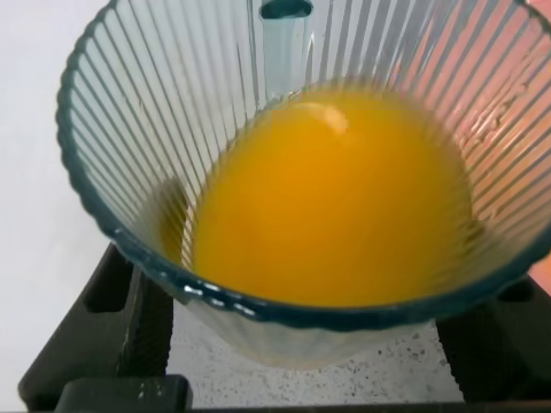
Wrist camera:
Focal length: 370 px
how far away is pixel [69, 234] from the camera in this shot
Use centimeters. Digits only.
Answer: 33.6
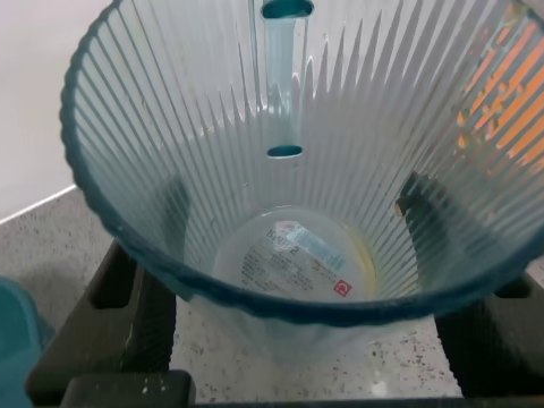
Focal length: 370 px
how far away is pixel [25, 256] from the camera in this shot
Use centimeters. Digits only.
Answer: 34.0
